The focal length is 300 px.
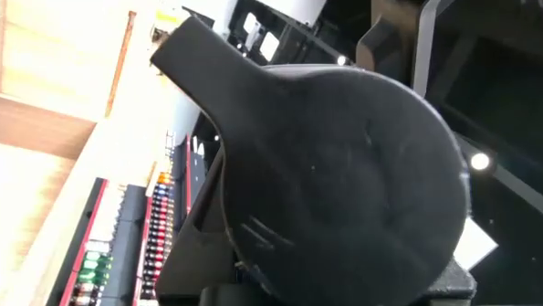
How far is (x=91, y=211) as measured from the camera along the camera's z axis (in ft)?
2.47

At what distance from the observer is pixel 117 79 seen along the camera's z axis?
0.80m

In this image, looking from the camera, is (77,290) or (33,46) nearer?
(77,290)

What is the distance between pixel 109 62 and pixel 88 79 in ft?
0.25

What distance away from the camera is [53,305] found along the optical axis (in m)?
0.54

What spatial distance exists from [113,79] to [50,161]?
296 millimetres

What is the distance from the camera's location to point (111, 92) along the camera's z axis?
81.7 cm

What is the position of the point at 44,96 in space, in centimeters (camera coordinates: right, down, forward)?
(-60.6, -15.1, 77.8)

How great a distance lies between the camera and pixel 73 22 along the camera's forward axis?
28.37 inches

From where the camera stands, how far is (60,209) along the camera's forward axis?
0.52 metres

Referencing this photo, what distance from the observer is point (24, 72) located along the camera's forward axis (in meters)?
0.74

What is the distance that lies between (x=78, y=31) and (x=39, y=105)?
0.23 meters

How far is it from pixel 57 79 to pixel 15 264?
0.46 meters

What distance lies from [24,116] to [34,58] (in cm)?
16.1

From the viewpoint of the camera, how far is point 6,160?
0.75 m

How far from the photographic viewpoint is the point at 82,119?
2.697ft

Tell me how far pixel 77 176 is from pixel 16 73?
1.235ft

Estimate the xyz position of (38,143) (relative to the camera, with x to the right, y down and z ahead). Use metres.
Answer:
(-0.655, -0.026, 0.820)

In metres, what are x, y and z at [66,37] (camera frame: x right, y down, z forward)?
(-0.513, -0.288, 0.732)
